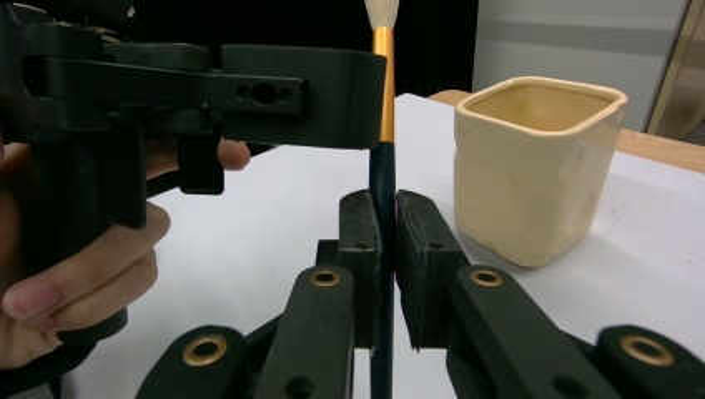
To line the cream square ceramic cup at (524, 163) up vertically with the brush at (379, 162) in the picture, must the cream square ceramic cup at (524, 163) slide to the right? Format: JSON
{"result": "no"}
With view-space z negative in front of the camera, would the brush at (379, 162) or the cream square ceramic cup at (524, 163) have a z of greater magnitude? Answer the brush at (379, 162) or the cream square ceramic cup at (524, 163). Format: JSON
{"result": "the cream square ceramic cup"}
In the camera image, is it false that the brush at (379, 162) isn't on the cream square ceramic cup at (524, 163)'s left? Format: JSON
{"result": "yes"}
